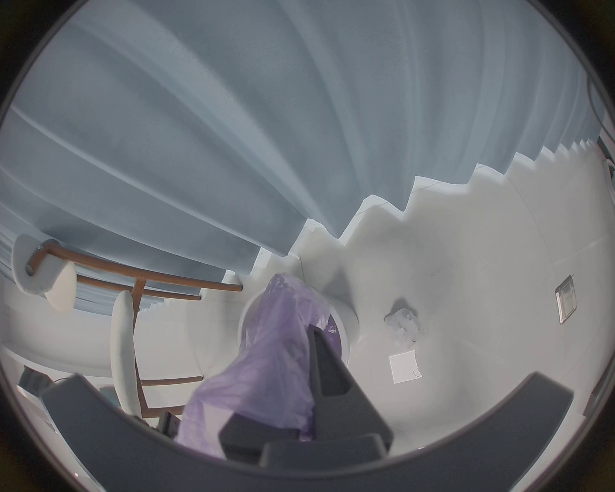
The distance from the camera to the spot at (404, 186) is 33.3 centimetres.
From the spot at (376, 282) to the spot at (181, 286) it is 80.9 centimetres.
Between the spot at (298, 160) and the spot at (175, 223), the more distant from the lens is the spot at (175, 223).
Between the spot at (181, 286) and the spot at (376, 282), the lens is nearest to the spot at (376, 282).
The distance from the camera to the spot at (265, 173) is 34.0 centimetres.
